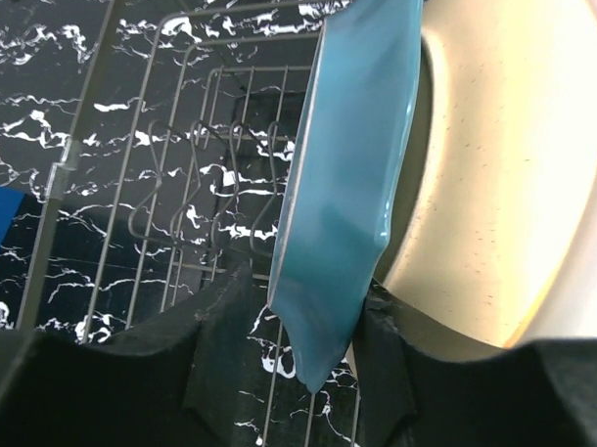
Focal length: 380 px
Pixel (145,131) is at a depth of 15 inches.
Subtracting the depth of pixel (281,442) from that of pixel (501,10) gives -7 inches.
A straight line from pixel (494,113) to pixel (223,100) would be 12 inches long.
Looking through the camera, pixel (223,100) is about 14 inches away.
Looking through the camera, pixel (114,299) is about 14 inches away.
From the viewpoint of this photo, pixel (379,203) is 4 inches away.
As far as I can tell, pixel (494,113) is 4 inches from the camera.
